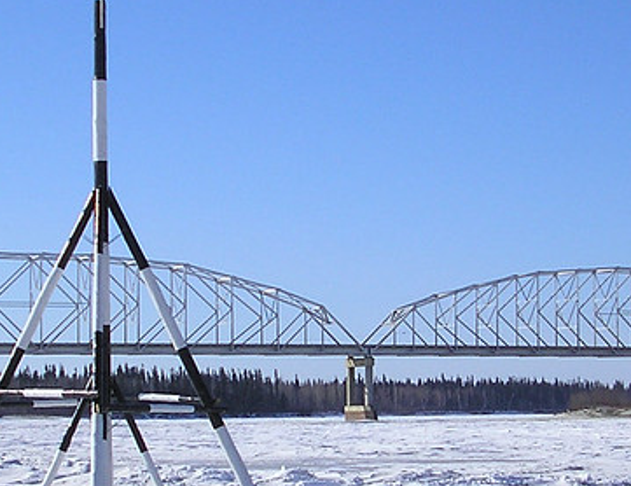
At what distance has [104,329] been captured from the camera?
1097 cm

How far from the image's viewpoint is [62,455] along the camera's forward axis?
12.0 metres

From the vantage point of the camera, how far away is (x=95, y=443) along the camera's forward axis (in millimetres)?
10563

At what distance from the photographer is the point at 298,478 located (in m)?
19.0

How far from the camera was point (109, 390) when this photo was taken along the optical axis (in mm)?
10897

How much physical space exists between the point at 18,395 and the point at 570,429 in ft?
161

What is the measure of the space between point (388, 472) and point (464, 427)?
44068mm

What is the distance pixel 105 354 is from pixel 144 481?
373 inches

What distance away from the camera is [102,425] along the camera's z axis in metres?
10.5

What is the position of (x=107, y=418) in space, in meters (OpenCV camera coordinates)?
(-1.63, 1.38, 10.69)

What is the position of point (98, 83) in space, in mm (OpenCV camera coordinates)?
(-1778, -1308, 11277)

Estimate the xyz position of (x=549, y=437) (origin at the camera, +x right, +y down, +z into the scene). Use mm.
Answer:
(7795, 6491, 45038)

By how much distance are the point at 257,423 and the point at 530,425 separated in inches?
637

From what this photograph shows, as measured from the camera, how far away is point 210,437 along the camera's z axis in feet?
146

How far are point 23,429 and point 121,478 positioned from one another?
142 feet

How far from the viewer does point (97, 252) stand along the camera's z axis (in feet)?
36.1

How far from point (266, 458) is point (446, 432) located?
26.0 metres

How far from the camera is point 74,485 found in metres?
18.5
